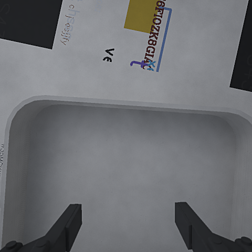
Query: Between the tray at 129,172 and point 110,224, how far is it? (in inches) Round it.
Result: Approx. 3 in
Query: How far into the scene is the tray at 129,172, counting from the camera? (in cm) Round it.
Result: Approx. 22 cm
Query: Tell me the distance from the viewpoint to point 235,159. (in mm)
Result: Approx. 218 mm
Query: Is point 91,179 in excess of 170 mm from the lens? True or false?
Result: True
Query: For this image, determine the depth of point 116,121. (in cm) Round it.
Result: Approx. 22 cm
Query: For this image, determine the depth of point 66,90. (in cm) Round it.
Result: Approx. 23 cm
